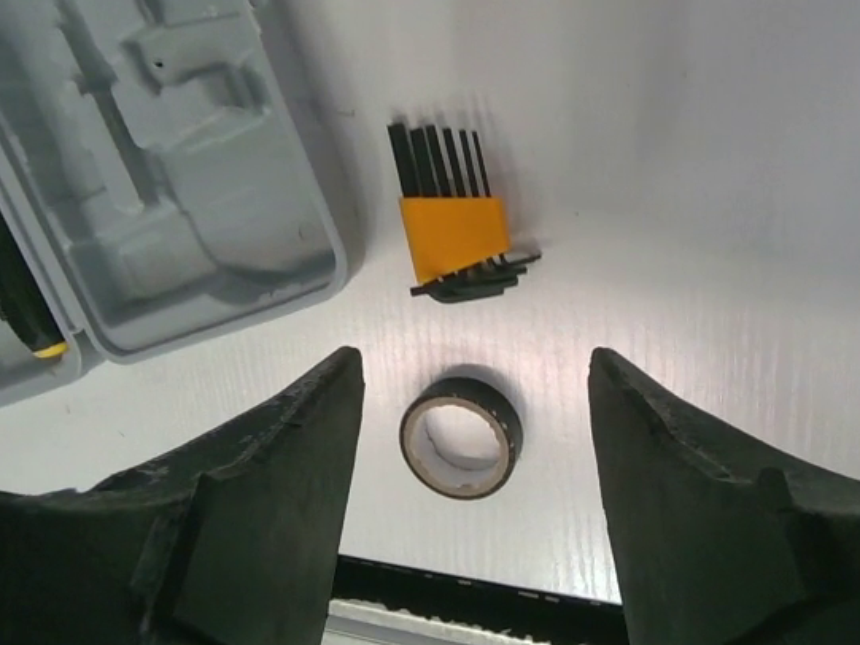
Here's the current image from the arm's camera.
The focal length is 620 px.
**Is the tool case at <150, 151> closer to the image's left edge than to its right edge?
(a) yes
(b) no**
a

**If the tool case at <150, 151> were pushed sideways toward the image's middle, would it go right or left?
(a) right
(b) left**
a

